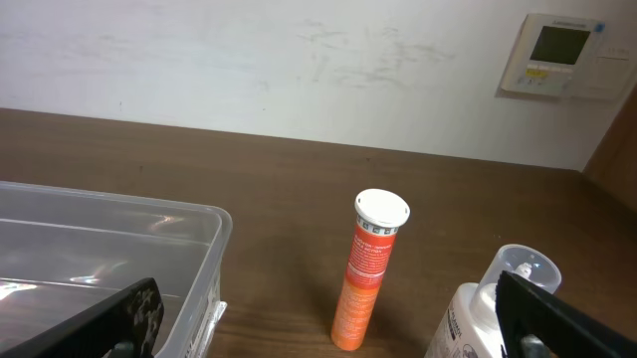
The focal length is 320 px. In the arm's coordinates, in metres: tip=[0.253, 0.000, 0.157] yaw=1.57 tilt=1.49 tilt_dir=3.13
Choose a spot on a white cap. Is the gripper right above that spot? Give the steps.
White cap: pixel (382, 207)
Going straight down, the gripper lands: below the image
Gap right in the image ≈ 0.046 m
Gap up in the image ≈ 0.104 m
Image right, in the arm's axes = (cos(yaw), sin(yaw)) = (cos(1.57), sin(1.57)) = (0.001, 1.000)
Image up, in the arm's axes = (-sin(yaw), cos(yaw)) = (-1.000, 0.001)
Move = gap right × image right + gap up × image up = 0.046 × (0.001, 1.000) + 0.104 × (-1.000, 0.001) = (-0.104, 0.046) m
Target = tip + move = (0.253, 0.000) + (-0.104, 0.046) = (0.149, 0.046) m
Length of the move = √((-0.104)² + 0.046²) = 0.114 m
Lined up (within 0.02 m)? 0.114 ≥ 0.02, so no
